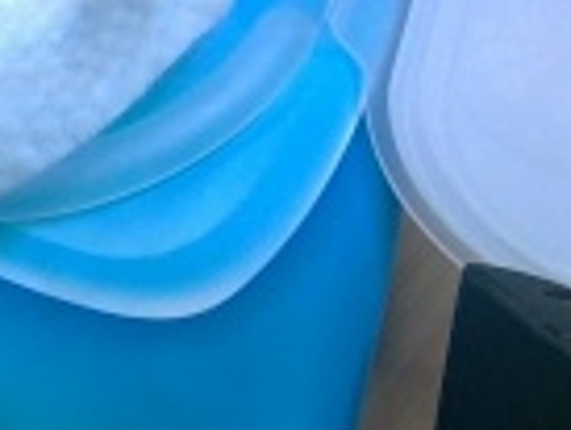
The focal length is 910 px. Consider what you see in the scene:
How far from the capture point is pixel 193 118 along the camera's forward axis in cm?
12.1

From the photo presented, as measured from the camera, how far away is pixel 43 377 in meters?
0.105

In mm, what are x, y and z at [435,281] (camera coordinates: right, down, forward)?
(30, 14, 197)

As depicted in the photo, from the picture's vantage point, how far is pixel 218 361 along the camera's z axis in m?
0.110

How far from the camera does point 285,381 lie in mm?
111

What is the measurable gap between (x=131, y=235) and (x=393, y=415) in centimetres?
8.0

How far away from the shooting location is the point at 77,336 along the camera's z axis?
107 millimetres

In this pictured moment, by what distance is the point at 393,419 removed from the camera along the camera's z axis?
0.173 meters

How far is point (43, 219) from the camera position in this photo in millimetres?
112

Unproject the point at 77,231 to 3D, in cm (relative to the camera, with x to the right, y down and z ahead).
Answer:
(-2.6, 0.2, 11.2)

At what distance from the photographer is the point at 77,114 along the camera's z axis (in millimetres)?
108

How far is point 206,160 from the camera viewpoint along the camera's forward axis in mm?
120

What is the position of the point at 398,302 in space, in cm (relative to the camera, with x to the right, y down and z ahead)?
(2.2, 1.8, 19.1)
